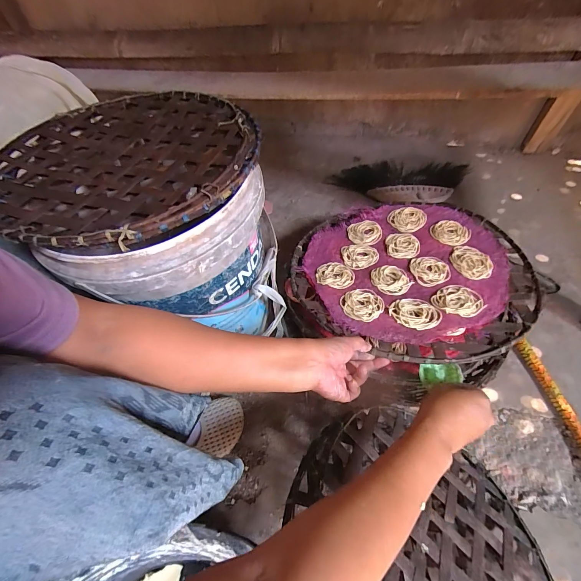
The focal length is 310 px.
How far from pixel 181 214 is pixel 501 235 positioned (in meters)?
0.589

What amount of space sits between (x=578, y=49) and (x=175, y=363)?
894 mm

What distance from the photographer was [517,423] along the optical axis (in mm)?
542

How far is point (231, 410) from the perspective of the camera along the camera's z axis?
56.6cm

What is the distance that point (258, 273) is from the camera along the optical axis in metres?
0.506

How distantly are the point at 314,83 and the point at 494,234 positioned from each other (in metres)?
0.452

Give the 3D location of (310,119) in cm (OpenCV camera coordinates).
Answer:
(6.5, -55.5, 99.4)

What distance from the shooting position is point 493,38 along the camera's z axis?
593mm

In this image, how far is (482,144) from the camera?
992mm

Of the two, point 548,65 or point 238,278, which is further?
point 548,65

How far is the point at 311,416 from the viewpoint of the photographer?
58.4 centimetres

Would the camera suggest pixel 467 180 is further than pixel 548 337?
Yes

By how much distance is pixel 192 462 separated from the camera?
223 mm

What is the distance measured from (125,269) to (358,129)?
3.233 ft

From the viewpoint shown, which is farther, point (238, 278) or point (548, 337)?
point (548, 337)

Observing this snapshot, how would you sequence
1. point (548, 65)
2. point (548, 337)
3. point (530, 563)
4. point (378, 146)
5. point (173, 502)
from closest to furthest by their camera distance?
point (173, 502) → point (530, 563) → point (548, 65) → point (548, 337) → point (378, 146)

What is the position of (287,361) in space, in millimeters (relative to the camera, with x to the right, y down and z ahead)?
(-4, 78, 336)

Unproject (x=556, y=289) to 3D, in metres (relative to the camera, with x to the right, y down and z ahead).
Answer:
(0.587, -0.001, 0.678)

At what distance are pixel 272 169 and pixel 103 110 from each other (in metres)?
0.602

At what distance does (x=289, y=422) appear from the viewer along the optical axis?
0.581 metres

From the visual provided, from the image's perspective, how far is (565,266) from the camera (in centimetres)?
71.3

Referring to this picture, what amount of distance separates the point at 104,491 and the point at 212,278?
27.5 cm

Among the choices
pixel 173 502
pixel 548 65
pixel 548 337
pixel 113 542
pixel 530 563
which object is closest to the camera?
pixel 113 542
